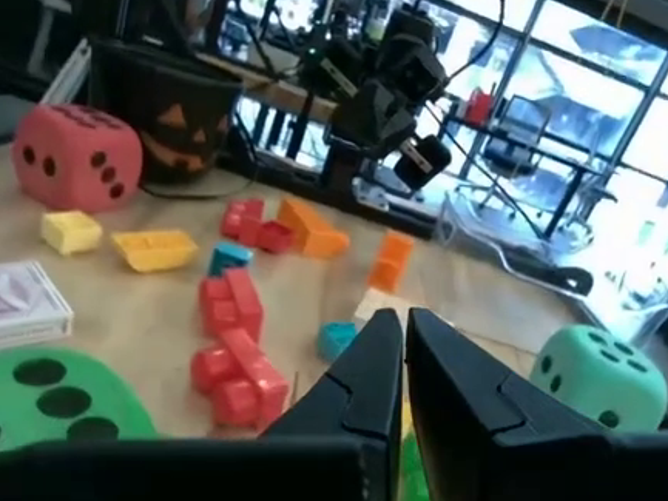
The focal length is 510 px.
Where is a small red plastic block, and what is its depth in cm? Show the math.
Location: (235, 395)
Edge pixels: (213, 403), (258, 403)
Size in pixels = 258 - 213 = 45 px
True size ≈ 2.7 cm
Distance from the camera = focal length * true size / size in pixels = 510 * 2.7 / 45 = 30.6 cm
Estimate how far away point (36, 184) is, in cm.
45.0
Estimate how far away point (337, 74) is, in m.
0.538
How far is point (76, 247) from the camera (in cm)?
40.1
